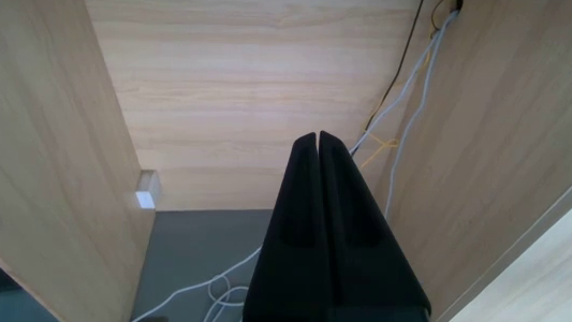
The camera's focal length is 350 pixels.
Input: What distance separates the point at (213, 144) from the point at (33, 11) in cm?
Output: 49.9
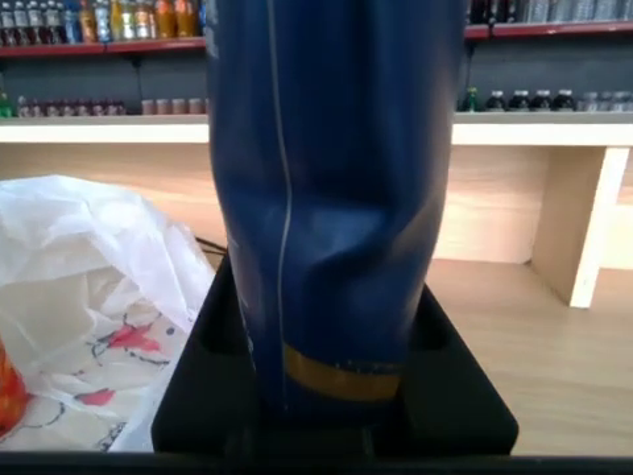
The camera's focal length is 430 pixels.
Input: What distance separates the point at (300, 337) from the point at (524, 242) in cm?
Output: 53.1
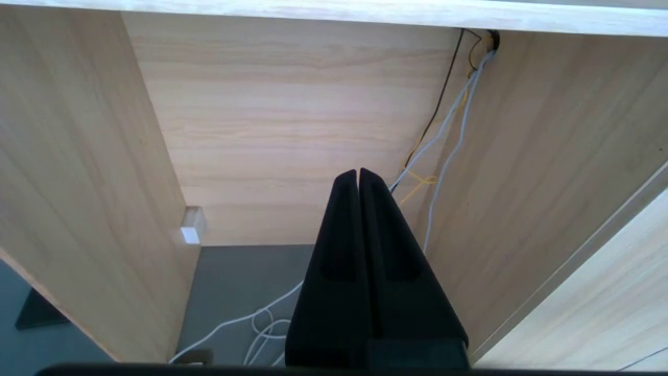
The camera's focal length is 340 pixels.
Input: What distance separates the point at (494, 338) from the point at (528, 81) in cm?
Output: 49.1
